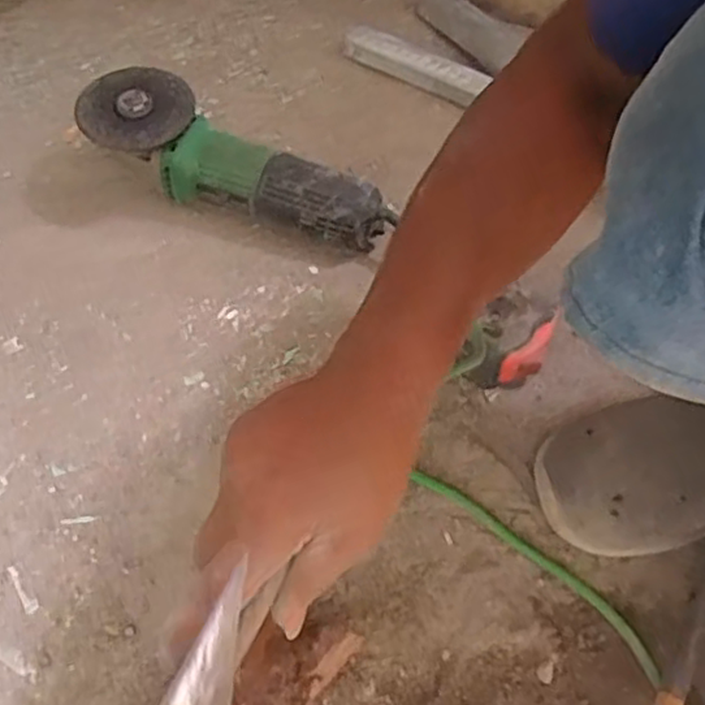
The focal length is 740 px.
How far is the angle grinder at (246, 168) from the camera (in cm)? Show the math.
Edges: (83, 88), (372, 249)
Physical span ≈ 28.3 cm
Apparent span = sqrt((372 - 83)^2 + (249 - 88)^2) = 331 px
Depth = focal length * physical span / apparent span = 740 * 28.3 / 331 = 63.3 cm
